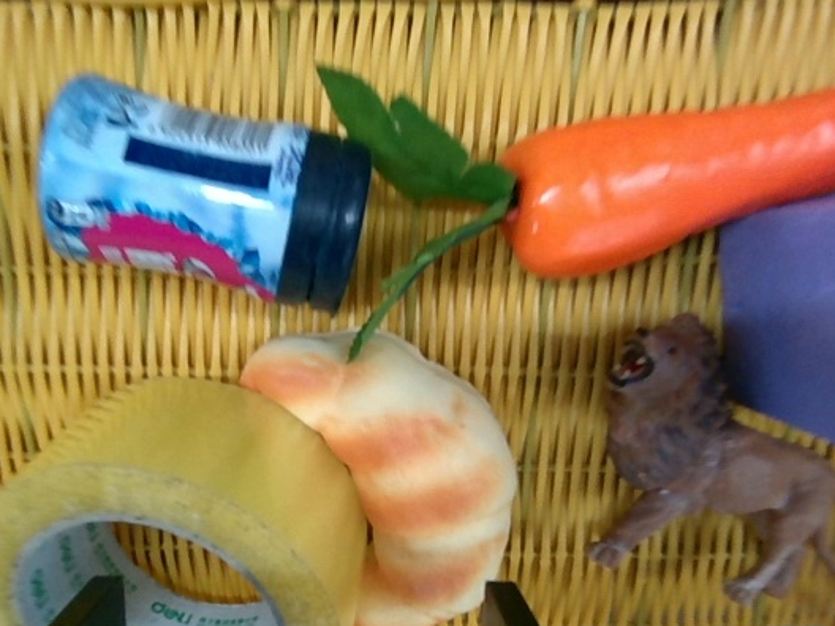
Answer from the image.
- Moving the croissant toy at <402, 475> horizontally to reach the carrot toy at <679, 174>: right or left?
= right
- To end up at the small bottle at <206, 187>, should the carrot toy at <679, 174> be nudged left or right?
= left
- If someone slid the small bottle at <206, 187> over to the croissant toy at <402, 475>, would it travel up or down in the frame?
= down
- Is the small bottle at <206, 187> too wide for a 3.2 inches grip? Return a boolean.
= false
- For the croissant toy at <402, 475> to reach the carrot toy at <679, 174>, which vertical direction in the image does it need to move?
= up
